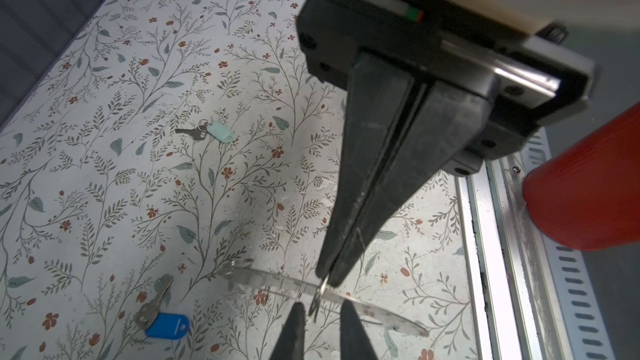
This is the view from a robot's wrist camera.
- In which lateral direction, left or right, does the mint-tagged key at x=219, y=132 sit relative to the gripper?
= left
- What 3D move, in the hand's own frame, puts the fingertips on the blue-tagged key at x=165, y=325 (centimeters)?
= left 17; down 16; forward 11
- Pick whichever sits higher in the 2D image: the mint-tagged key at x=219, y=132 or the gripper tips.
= The mint-tagged key at x=219, y=132.
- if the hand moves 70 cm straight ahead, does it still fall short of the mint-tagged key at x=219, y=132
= Nope.
